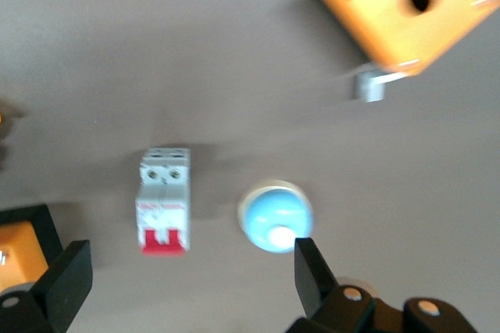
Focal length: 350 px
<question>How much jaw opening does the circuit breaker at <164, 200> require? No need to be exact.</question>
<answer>Roughly 40 millimeters</answer>
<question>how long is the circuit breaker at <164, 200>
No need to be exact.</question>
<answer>Roughly 86 millimeters</answer>
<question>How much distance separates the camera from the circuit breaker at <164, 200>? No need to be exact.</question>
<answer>Roughly 252 millimeters</answer>
